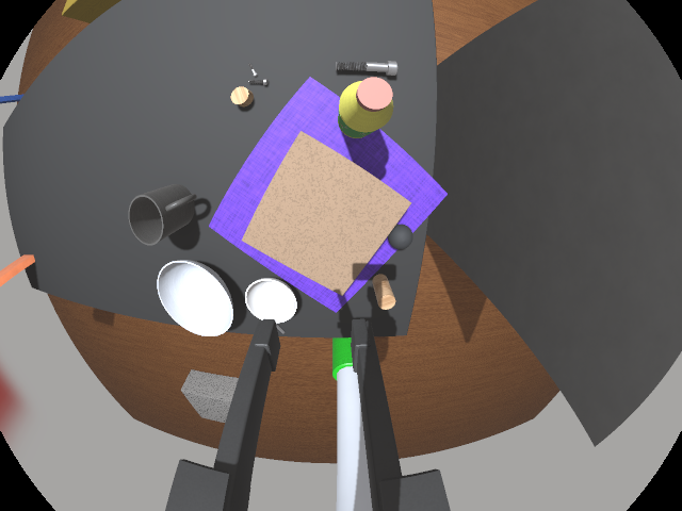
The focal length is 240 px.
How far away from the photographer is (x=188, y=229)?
0.396 meters

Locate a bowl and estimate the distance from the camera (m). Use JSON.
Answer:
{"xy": [271, 299], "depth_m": 0.457}

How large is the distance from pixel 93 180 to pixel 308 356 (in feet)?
5.861

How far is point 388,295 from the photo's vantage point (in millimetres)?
378

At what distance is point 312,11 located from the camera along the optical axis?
0.243 meters

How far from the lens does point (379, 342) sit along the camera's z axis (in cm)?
173.2

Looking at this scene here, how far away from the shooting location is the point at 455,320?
1.680 meters

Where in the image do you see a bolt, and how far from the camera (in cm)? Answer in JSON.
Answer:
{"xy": [370, 66], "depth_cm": 27.8}

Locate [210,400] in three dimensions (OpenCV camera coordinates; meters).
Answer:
(-1.205, 1.342, 1.685)

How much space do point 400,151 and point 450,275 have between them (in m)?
1.356

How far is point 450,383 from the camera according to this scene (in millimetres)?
2057

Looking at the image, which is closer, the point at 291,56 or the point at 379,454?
the point at 379,454

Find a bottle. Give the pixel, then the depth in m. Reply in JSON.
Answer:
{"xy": [371, 100], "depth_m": 0.168}

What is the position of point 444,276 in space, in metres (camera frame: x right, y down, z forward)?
(0.703, 0.141, 1.506)

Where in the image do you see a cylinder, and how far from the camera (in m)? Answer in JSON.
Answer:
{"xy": [383, 292], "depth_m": 0.389}

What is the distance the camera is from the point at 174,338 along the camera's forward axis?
1.725 meters

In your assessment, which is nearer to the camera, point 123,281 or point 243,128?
point 243,128

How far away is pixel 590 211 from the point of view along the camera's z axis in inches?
10.79

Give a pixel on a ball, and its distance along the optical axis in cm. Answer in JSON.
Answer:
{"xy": [401, 236], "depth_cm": 36.9}

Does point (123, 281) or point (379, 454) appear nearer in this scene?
point (379, 454)

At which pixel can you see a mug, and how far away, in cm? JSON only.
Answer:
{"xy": [150, 217], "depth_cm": 33.8}

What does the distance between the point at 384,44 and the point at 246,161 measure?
0.993ft

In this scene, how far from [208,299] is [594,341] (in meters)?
0.805
